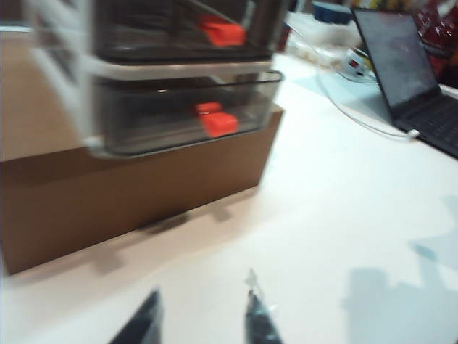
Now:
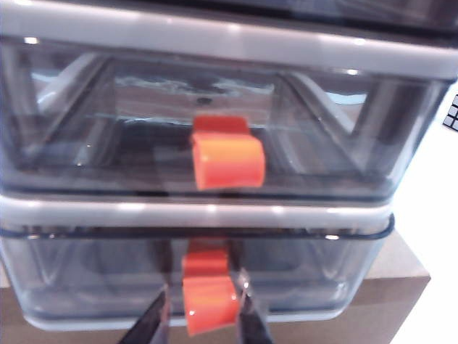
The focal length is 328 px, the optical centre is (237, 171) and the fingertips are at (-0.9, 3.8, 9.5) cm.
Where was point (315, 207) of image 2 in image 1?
[249, 62]
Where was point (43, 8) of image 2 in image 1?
out of view
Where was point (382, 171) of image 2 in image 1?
[265, 44]
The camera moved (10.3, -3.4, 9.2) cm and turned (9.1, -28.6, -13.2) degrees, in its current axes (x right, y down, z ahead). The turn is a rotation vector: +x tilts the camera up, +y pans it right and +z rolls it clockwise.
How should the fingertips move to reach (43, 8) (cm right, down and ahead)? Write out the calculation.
Match in image 1: out of view, so can't triangulate
Depth by eye ≈ 7.7 cm
Right of the camera = (x - centre x) · depth / focal length = (43 - 237) · 7.7 / 328 = -4.6 cm
Down from the camera = (y - centre y) · depth / focal length = (8 - 171) · 7.7 / 328 = -3.8 cm
From the fingertips = (right, down, depth) - fingertips = (-4.6, -3.8, 7.7) - (-0.9, 3.8, 9.5) = (-3.7, -7.6, -1.8) cm
Between the fingers? no
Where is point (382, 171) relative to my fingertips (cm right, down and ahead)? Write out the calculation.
Match in image 1: (265, 44)
Lens distortion: small
Without the rotation = (265, 44) rotated by (-9.1, 28.6, 13.2) degrees = (476, 114)
Parallax in x = 476 - 382 = 94 px
Pixels from centre = 476 - 237 = 239 px
Depth = (focal length · move right - pixels from centre · move ahead) / parallax = (328 · 10.3 - 239 · 9.2) / 94 = (3378.4 - 2198.8) / 94 = 1179.6 / 94 = 12.5 cm
Right of the camera = (x - centre x) · depth / focal length = (382 - 237) · 12.5 / 328 = 5.5 cm
Down from the camera = (y - centre y) · depth / focal length = (171 - 171) · 12.5 / 328 = 0.0 cm
From the fingertips = (right, down, depth) - fingertips = (5.5, 0.0, 12.5) - (-0.9, 3.8, 9.5) = (6.4, -3.8, 3.0) cm
Between the fingers? no
